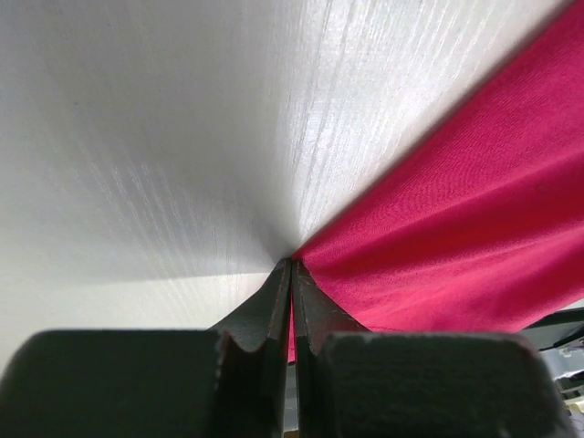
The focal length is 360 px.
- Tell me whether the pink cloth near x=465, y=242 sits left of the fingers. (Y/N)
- N
